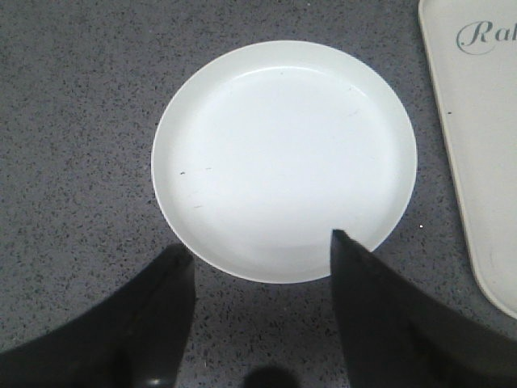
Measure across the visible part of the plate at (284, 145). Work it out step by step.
Physical size ≈ 18.3 cm
Edge pixels: (169, 224), (396, 97)
Apparent size = √((396 - 169)² + (224 - 97)²) = 260 px
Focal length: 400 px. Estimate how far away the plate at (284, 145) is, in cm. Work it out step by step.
Depth = focal length · physical size / apparent size = 400 · 18.3 / 260 = 28.2 cm
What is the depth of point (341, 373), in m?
0.240
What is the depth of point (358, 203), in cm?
27.8
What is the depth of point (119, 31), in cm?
36.2
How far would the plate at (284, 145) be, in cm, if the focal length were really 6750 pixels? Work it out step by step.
Depth = focal length · physical size / apparent size = 6750 · 18.3 / 260 = 475.1 cm
